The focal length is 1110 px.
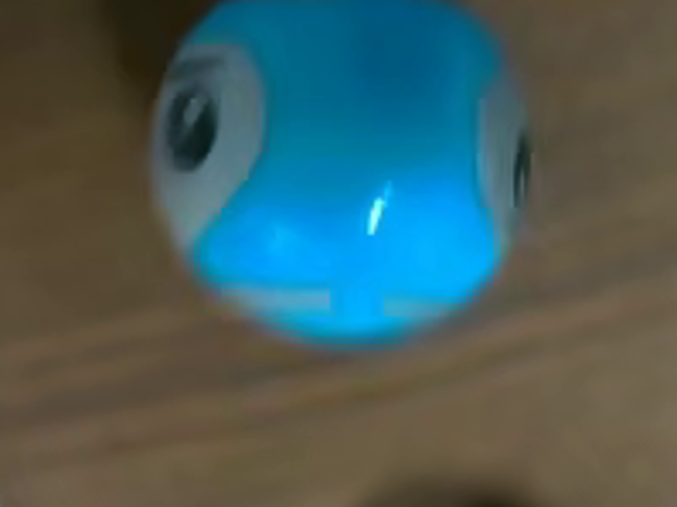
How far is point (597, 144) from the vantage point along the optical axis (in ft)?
0.679

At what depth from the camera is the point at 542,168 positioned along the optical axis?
0.690 feet

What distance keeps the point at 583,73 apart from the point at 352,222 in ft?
0.221

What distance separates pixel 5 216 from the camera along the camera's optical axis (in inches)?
9.56

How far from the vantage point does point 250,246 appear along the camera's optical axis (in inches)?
6.66

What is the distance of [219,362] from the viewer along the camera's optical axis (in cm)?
23.5

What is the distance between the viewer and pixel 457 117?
0.165 metres

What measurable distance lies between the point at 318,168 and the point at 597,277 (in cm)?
7.3

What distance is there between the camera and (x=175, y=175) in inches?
6.84

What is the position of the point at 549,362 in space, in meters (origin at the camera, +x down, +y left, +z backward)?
(0.022, -0.042, -0.216)

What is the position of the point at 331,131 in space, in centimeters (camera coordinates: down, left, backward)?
(-1.7, 0.0, -16.1)

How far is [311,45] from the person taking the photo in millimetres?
164

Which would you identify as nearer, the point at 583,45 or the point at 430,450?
the point at 583,45

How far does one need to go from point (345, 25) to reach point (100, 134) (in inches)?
3.32

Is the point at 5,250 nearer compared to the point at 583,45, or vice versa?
the point at 583,45

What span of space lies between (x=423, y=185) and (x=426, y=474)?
0.084 meters

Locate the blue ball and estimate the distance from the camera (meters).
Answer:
(338, 148), 0.161 meters
